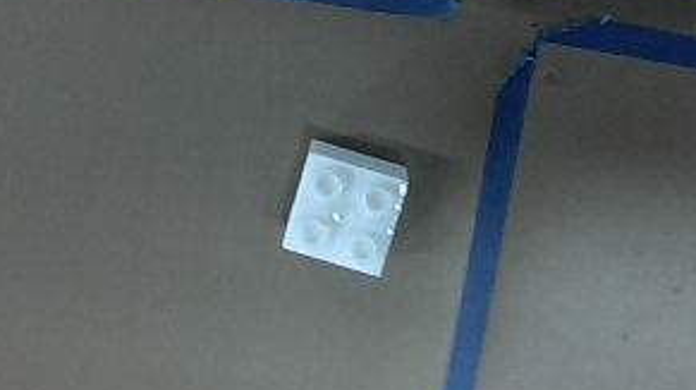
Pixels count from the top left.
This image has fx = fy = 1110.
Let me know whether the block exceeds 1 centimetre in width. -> Yes
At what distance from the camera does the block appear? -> 34.1 centimetres
